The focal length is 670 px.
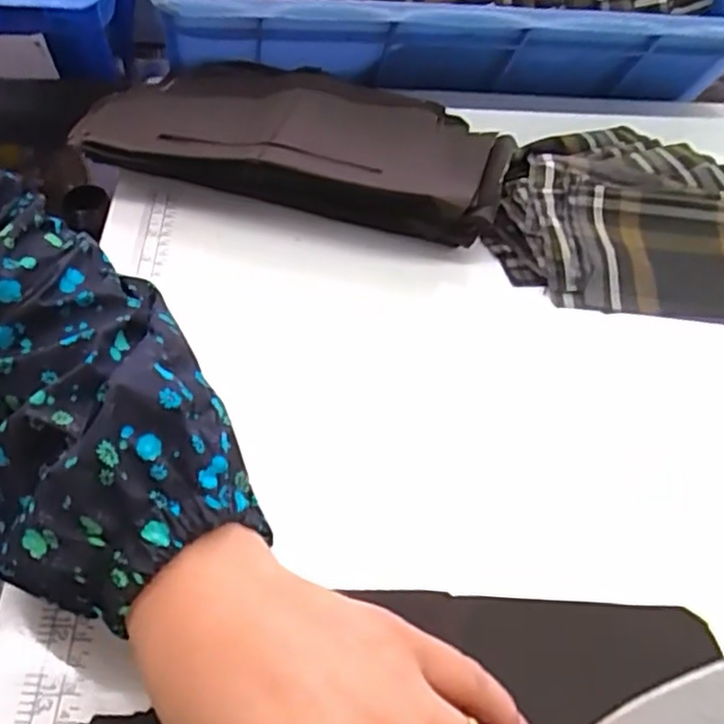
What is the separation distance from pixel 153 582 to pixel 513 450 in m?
0.333

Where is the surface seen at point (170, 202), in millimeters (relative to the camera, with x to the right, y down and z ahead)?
(-135, -113, 449)

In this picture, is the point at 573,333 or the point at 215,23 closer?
the point at 573,333

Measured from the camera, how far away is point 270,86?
528mm

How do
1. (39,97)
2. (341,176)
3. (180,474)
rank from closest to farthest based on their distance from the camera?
(180,474) → (341,176) → (39,97)

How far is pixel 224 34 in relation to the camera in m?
0.527

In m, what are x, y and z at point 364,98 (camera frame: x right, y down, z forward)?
(0.001, -0.215, 0.534)

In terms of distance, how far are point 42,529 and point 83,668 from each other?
0.241 feet

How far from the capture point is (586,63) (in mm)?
610

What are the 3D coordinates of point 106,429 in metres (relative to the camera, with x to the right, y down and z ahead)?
(-0.090, 0.024, 0.226)

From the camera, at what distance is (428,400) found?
50.2 cm

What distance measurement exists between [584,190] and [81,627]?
404 millimetres

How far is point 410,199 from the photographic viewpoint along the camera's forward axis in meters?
0.422

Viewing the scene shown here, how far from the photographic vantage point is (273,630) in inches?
8.74

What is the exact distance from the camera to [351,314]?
18.80 inches

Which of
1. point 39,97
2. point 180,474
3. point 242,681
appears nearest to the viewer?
point 242,681

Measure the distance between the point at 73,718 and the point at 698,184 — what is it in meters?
0.508

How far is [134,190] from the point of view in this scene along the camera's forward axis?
1.499ft

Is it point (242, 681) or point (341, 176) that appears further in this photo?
point (341, 176)

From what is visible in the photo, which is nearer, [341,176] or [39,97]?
[341,176]

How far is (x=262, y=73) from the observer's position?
54.4 centimetres

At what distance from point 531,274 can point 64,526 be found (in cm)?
33.2

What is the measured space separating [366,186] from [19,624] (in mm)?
307
